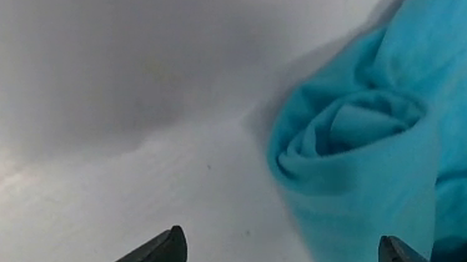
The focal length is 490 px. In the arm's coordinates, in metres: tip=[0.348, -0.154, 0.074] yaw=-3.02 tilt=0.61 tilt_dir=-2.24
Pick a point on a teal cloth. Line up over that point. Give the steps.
Teal cloth: pixel (411, 140)
Spot straight below the gripper: (218, 166)
Offset right in the picture: about 0.066 m
Offset up in the picture: about 0.014 m
Picture right, in the arm's axes = (cos(yaw), sin(yaw)) = (cos(-3.02), sin(-3.02)) = (-0.993, -0.121)
Picture up, in the arm's axes = (-sin(yaw), cos(yaw)) = (0.121, -0.993)
Move = offset right * picture right + offset up * picture up = 0.066 * (-0.993, -0.121) + 0.014 * (0.121, -0.993) = (-0.064, -0.022) m
Goal = tip + move = (0.348, -0.154) + (-0.064, -0.022) = (0.284, -0.176) m
Distance to move = sqrt((-0.064)^2 + (-0.022)^2) = 0.068 m
Already lined up (within 0.02 m)? 0.068 >= 0.02, so no
